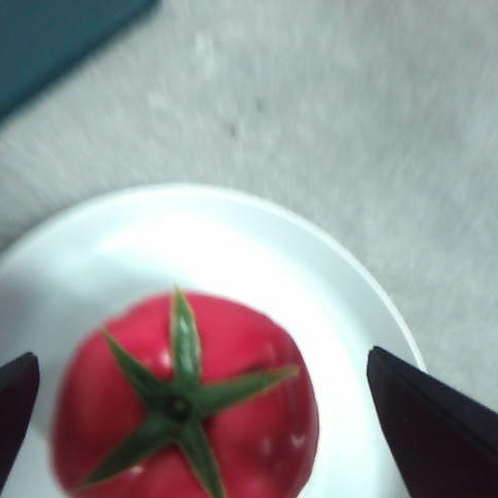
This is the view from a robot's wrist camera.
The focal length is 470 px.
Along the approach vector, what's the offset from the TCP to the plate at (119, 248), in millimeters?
Around 83 mm.
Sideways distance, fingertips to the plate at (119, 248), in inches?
Left by 1.5 in.
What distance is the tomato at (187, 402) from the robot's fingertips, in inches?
Around 0.4 in.
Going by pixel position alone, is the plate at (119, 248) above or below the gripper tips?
Above.
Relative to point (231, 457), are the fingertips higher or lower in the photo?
Higher.
